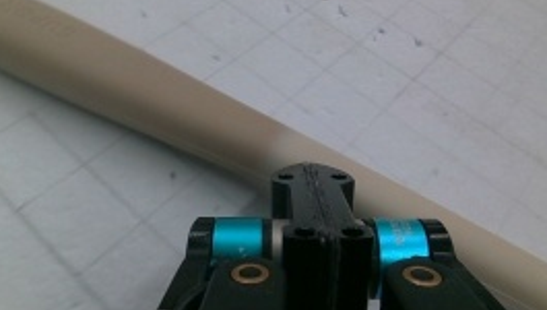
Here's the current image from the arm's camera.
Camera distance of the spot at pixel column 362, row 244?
7.3 centimeters
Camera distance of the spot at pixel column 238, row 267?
7.0 centimeters
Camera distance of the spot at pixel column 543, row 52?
17.6 centimeters
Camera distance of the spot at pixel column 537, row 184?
13.7 centimeters
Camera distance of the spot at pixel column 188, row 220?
11.4 centimeters
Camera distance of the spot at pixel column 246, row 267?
7.0 centimeters
